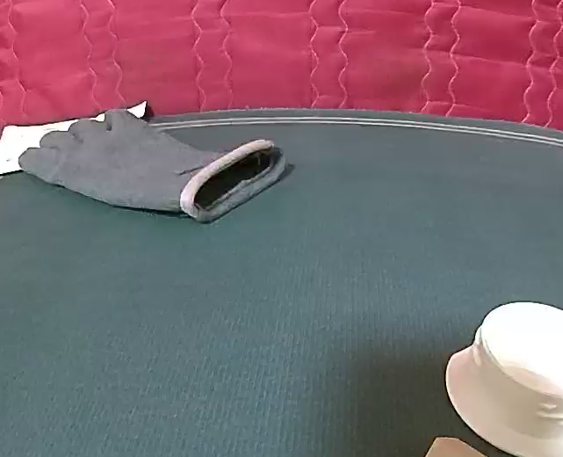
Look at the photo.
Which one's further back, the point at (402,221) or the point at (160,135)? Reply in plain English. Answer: Comparing the point at (160,135) and the point at (402,221), the more distant object is the point at (160,135).
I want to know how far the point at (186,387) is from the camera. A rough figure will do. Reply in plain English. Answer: In camera coordinates, the point at (186,387) has a depth of 181 mm.
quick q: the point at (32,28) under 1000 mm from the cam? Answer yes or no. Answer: yes
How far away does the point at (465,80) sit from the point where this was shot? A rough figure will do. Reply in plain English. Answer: Looking through the camera, the point at (465,80) is about 469 mm away.
